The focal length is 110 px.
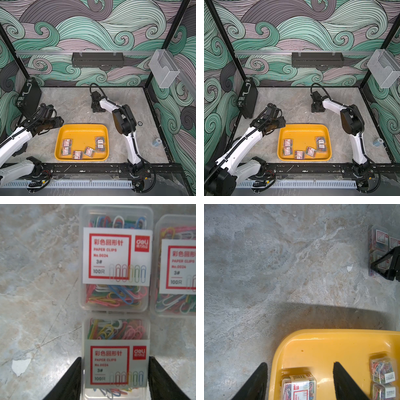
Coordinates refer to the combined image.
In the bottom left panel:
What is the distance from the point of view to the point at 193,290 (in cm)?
7.0

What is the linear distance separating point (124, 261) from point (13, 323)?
0.116 meters

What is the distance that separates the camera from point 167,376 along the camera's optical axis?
68 mm

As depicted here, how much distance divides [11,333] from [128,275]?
0.395 feet

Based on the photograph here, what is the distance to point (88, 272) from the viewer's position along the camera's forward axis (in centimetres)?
7.8

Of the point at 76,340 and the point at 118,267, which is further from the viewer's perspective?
the point at 76,340

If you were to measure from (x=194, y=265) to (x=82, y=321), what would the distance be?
0.327 feet

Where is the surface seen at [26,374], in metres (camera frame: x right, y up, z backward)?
(-0.070, -0.067, -0.121)

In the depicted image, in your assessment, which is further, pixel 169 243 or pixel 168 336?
pixel 168 336

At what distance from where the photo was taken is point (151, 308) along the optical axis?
8.3 centimetres

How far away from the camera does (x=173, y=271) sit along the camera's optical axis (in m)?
0.071

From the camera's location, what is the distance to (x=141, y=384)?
8.1cm

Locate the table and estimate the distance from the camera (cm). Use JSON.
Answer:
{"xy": [13, 289], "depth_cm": 11.4}

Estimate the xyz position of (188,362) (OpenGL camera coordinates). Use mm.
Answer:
(91, -57, -99)

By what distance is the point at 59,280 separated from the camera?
0.353 feet

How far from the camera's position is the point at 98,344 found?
0.083 m

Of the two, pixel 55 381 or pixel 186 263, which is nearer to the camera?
pixel 186 263

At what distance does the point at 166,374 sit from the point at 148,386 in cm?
5.1
